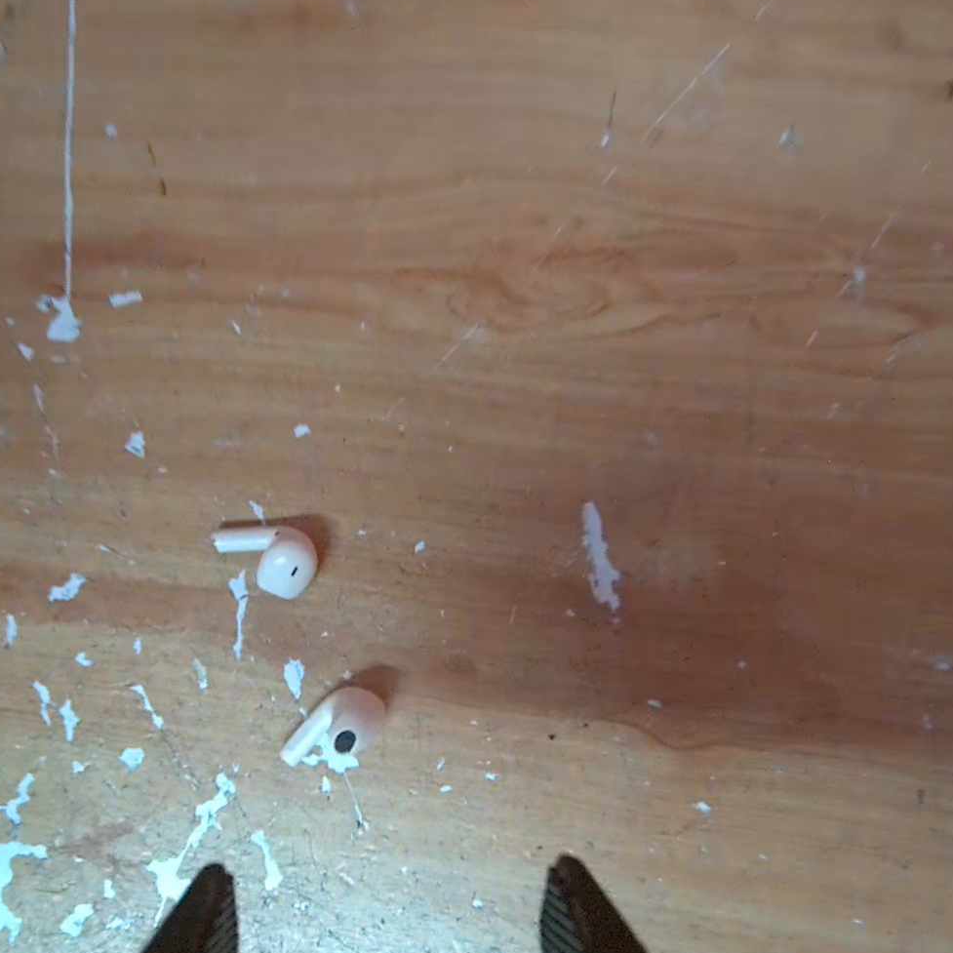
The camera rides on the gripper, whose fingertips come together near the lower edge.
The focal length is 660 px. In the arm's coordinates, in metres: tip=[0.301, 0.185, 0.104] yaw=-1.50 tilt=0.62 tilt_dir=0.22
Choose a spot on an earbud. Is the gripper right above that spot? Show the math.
Earbud: pixel (287, 569)
Going straight down, the gripper lands at: (430, 771)
Error right in the image ≈ -0.038 m
Error up in the image ≈ 0.052 m
Image right, in the arm's axes = (cos(yaw), sin(yaw)) = (cos(-1.50), sin(-1.50)) = (0.071, -0.997)
Image up, in the arm's axes = (-sin(yaw), cos(yaw)) = (0.997, 0.071)
Move = error right × image right + error up × image up = -0.038 × (0.071, -0.997) + 0.052 × (0.997, 0.071) = (0.049, 0.042) m
Goal = tip + move = (0.301, 0.185) + (0.049, 0.042) = (0.350, 0.227) m
Distance to move = √(0.049² + 0.042²) = 0.065 m
Lined up (within 0.02 m)? 0.065 ≥ 0.02, so no
